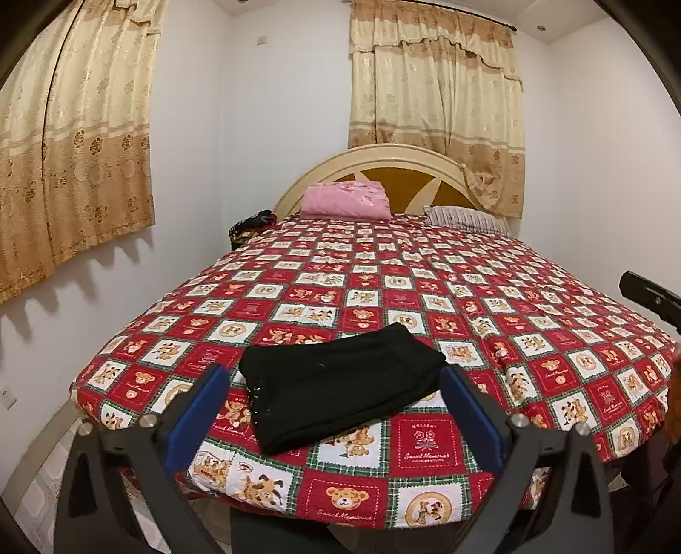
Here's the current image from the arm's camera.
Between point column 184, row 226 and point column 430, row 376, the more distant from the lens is point column 184, row 226.
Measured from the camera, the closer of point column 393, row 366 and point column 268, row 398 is point column 268, row 398.
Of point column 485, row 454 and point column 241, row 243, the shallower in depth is point column 485, row 454.
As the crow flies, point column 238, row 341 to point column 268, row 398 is 19.0 cm.
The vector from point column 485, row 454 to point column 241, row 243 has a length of 184.2 cm.
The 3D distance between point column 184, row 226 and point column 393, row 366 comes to 176.3 cm.
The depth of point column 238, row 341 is 45.3 cm.
